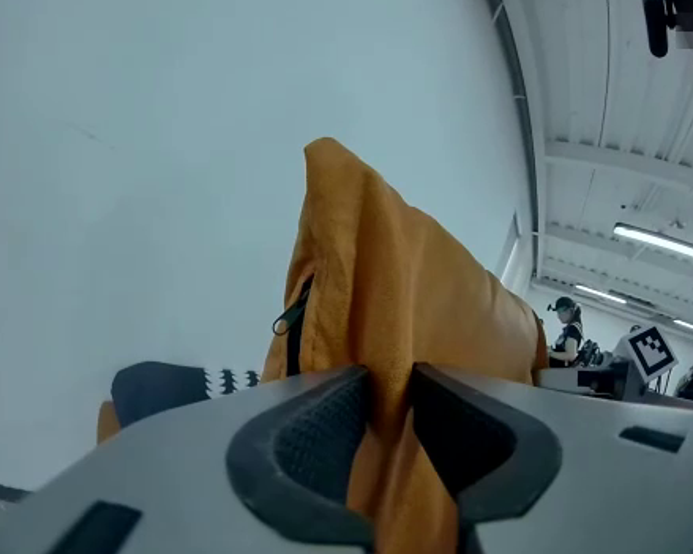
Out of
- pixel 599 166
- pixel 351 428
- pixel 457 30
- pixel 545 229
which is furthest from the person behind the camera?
pixel 545 229

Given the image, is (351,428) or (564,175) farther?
(564,175)

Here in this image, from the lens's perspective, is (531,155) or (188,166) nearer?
(188,166)

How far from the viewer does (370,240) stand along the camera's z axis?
0.11m

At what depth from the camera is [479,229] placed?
1.38m

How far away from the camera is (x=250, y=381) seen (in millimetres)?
609

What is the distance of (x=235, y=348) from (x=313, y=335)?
0.56m

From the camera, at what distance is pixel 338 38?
1.420ft

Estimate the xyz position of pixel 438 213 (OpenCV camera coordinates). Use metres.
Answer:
(0.406, -0.280, 0.982)

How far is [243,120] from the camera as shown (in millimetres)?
409

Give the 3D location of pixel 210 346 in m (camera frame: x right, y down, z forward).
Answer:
(-0.316, 0.165, 0.532)

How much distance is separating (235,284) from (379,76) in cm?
68.9

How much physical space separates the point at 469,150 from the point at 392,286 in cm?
127.4

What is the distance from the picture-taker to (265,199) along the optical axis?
1.654 feet

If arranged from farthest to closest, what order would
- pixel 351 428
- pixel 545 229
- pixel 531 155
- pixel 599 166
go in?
pixel 545 229 → pixel 531 155 → pixel 599 166 → pixel 351 428

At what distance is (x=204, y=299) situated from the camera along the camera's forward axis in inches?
19.31

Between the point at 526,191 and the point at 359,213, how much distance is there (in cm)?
301.1

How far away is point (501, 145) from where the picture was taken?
1284mm

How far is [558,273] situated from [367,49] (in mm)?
5154

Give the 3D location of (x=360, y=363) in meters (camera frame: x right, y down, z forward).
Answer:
(0.006, 0.039, 0.106)

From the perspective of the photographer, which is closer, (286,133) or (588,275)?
(286,133)

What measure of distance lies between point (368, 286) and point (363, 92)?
673mm

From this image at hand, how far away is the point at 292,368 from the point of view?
11.2 centimetres
